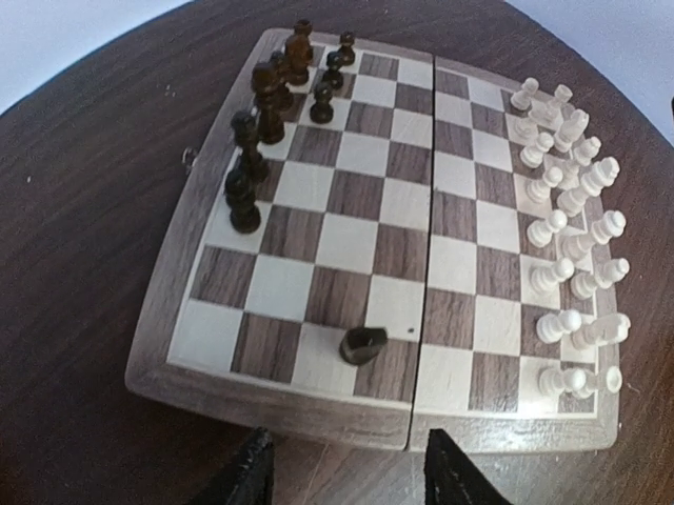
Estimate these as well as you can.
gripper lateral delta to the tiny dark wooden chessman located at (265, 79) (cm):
4 left
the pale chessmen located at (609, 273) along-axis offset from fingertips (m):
0.08
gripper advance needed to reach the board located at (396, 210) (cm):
13
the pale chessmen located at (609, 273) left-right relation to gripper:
right
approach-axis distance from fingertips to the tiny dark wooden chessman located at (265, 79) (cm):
12
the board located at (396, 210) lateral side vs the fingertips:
right
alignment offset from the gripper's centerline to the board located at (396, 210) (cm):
3 right and 3 up
